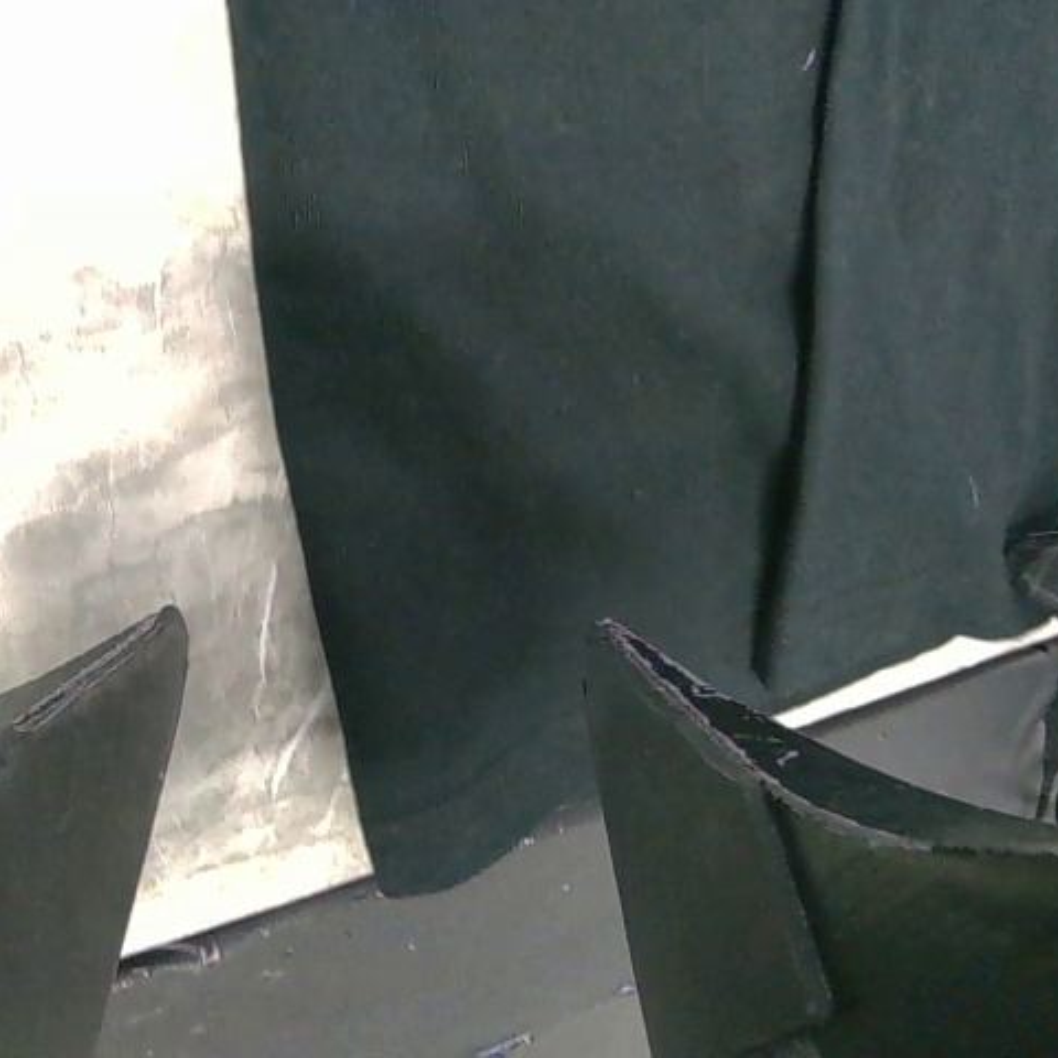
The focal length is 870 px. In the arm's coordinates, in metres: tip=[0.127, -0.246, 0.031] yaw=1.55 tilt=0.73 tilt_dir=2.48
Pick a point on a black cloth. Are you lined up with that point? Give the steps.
Black cloth: at (691, 320)
Going straight down, the gripper lands at: (333, 595)
Offset right in the image ≈ 0.081 m
Offset up in the image ≈ 0.050 m
Image right, in the arm's axes = (cos(yaw), sin(yaw)) = (cos(1.55), sin(1.55)) = (0.021, 1.000)
Image up, in the arm's axes = (-sin(yaw), cos(yaw)) = (-1.000, 0.021)
Move = offset right × image right + offset up × image up = 0.081 × (0.021, 1.000) + 0.050 × (-1.000, 0.021) = (-0.048, 0.082) m
Goal = tip + move = (0.127, -0.246) + (-0.048, 0.082) = (0.079, -0.164) m
Distance to move = √((-0.048)² + 0.082²) = 0.095 m
Lined up (within 0.02 m)? 0.095 ≥ 0.02, so no
